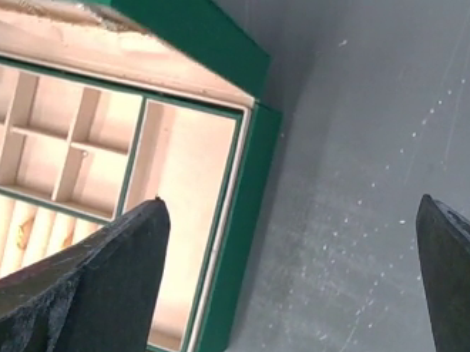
<question>Say whether the arm needs to shift left or right to align with the green box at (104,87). Tell me briefly.</question>
<answer>Left, I think.</answer>
<question>How far is the green box from where the picture was taken? Tell me briefly.</question>
<answer>36.4 centimeters from the camera.</answer>
